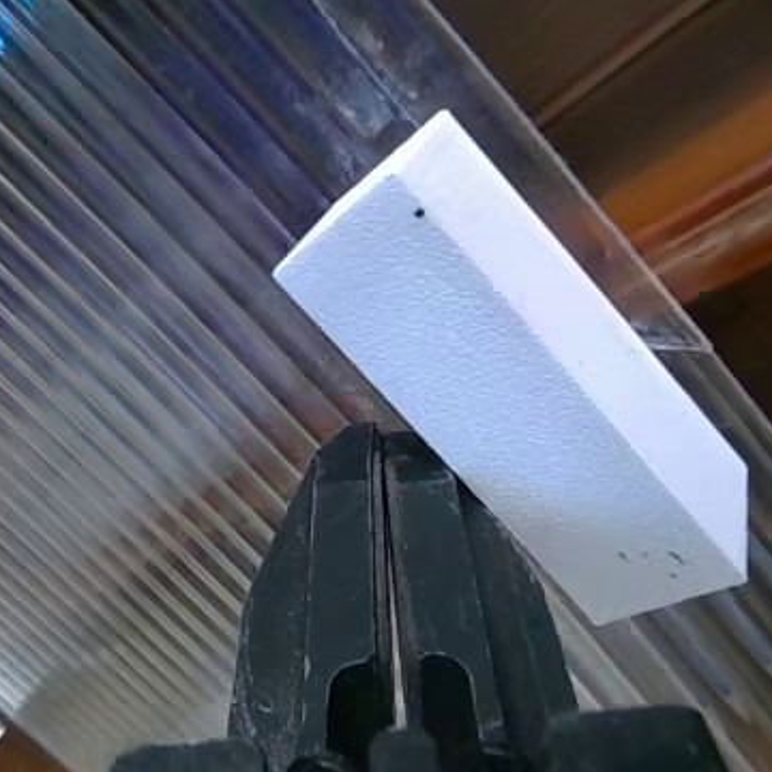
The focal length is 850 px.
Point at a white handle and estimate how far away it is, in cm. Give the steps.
Position in the image: (515, 367)
Opposite edges: (353, 186), (712, 591)
Apparent span = sqrt((712 - 353)^2 + (591 - 186)^2) = 541 px
Real span: about 5.7 cm
Depth = focal length * real span / apparent span = 850 * 5.7 / 541 = 9.0 cm
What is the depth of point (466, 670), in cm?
6.9
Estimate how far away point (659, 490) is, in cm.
8.5
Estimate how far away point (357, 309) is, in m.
0.088
